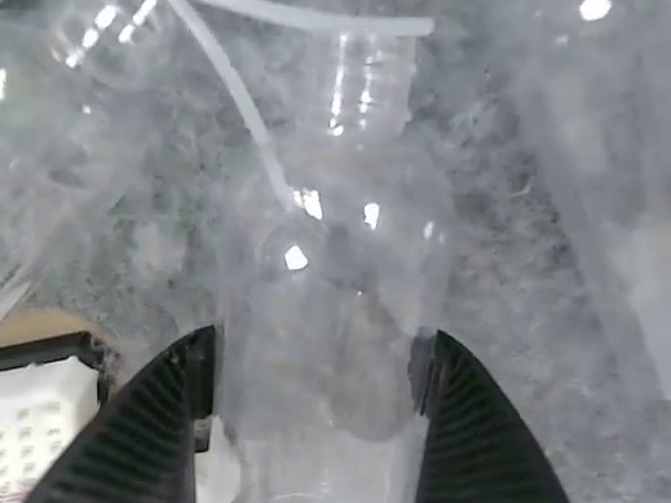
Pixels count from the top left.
- Can you see whether point <484, 305> or point <413, 82> is farther from the camera?
- Point <484, 305>
- At what distance from the camera does point <213, 203> appear?
- Approx. 14.9 centimetres
- At what distance from the camera does point <398, 53> appear?
- Approx. 12.8 centimetres
- Okay, point <511, 144> versus point <132, 292>: which one's closer to the camera?
- Point <511, 144>
- Tell me the distance from the camera to point <8, 214>.
- Approx. 15.8 centimetres
- How far would I have to move to get from point <213, 203> to point <8, 214> in a straight line?
- Approx. 5.8 centimetres
- Using depth, how far is point <132, 292> from point <413, 82>?
- Approx. 9.7 centimetres
